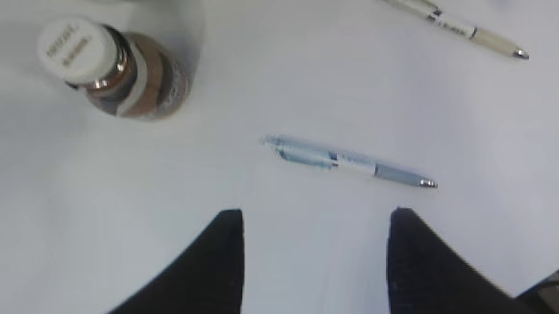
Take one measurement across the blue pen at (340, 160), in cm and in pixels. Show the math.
Real size ≈ 15.0 cm
Endpoints: (263, 142), (437, 184)
Size in pixels = sqrt((437 - 263)^2 + (184 - 142)^2) = 179 px
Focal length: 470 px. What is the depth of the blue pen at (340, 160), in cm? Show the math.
Depth = focal length * real size / size in pixels = 470 * 15.0 / 179 = 39.4 cm
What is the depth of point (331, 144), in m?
0.393
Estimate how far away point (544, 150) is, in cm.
41.7
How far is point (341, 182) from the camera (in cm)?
39.3
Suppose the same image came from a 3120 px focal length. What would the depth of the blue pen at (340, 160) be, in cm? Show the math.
Depth = focal length * real size / size in pixels = 3120 * 15.0 / 179 = 261.5 cm
